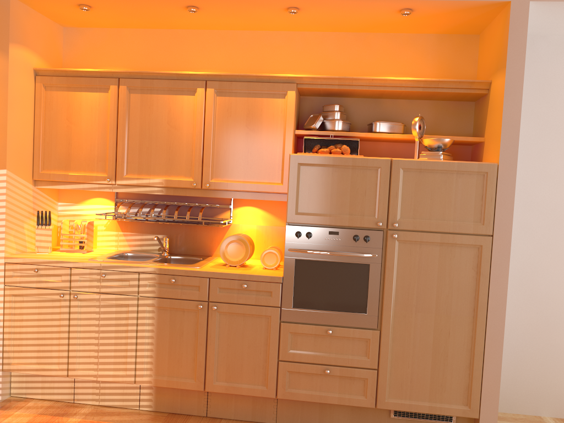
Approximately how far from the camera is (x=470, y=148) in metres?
3.36

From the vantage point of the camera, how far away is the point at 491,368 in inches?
112

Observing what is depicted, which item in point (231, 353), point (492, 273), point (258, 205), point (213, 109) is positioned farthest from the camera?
point (258, 205)

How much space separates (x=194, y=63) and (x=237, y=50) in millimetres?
328

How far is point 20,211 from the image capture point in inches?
129

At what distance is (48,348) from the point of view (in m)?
3.14

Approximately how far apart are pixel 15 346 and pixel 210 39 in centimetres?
246

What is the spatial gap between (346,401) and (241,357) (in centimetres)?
69

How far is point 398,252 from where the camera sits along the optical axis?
2871mm

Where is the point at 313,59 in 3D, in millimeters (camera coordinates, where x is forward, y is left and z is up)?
(3454, -224, 1077)

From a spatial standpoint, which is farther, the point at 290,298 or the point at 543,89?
the point at 543,89

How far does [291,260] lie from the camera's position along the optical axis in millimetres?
2936

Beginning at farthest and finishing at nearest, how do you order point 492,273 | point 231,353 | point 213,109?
point 213,109 → point 231,353 → point 492,273

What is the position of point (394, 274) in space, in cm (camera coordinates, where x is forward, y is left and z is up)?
(287, -66, -37)

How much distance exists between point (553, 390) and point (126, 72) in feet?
11.9

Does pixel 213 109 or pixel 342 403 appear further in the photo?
pixel 213 109

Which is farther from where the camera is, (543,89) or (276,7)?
(543,89)

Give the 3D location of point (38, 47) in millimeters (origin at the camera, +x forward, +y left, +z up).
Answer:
(3361, 1677, 1128)

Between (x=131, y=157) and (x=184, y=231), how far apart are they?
0.67 meters

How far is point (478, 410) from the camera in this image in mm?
2851

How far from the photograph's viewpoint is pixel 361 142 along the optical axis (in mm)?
3444

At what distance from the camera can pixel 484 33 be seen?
320 centimetres

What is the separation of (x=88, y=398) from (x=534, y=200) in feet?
10.7
